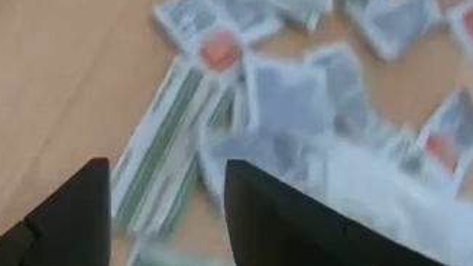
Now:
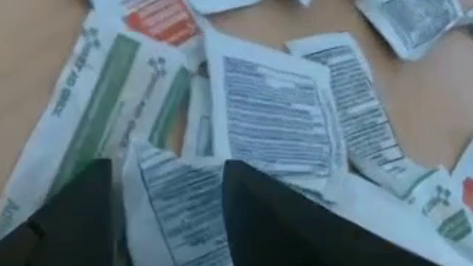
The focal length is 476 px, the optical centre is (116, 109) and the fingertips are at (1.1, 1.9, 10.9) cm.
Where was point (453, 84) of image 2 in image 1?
[427, 69]
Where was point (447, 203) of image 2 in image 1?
[409, 149]
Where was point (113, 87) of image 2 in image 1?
[187, 96]
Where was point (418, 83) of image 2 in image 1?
[399, 70]
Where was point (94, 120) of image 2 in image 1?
[178, 115]
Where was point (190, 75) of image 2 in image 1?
[234, 86]
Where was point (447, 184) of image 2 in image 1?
[412, 137]
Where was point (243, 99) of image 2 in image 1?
[268, 94]
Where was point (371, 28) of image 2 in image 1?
[361, 37]
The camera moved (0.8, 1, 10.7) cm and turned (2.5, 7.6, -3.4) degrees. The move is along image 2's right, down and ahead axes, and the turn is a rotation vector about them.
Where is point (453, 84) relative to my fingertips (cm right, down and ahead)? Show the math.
In image 1: (427, 69)
Lens distortion: small
Corrected for the turn = (427, 69) rotated by (-2.5, -7.6, 3.4) degrees = (344, 107)
Disparity in x = 344 - 453 = -109 px
Pixels from centre = 344 - 116 = 228 px
Depth = (focal length · move right - pixels from centre · move ahead) / disparity = (476 · 0.8 - 228 · 10.7) / (-109) = (380.8 - 2439.6) / (-109) = -2058.8 / (-109) = 18.9 cm
Right of the camera ≈ 13.6 cm
Down from the camera ≈ -1.0 cm
Offset = (right, down, depth) - fingertips = (13.6, -1.0, 18.9) - (1.1, 1.9, 10.9) = (12.5, -2.9, 8.0) cm
Would closing now pinch that exact spot? no
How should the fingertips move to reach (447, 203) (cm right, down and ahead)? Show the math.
In image 1: (409, 149)
Lens distortion: small
Corrected for the turn = (409, 149) rotated by (-2.5, -7.6, 3.4) degrees = (326, 181)
Disparity in x = 326 - 447 = -121 px
Pixels from centre = 326 - 116 = 210 px
Depth = (focal length · move right - pixels from centre · move ahead) / disparity = (476 · 0.8 - 210 · 10.7) / (-121) = (380.8 - 2247) / (-121) = -1866.2 / (-121) = 15.4 cm
Right of the camera ≈ 10.9 cm
Down from the camera ≈ 3.1 cm
Offset = (right, down, depth) - fingertips = (10.9, 3.1, 15.4) - (1.1, 1.9, 10.9) = (9.8, 1.2, 4.5) cm
Would closing now pinch that exact spot? no
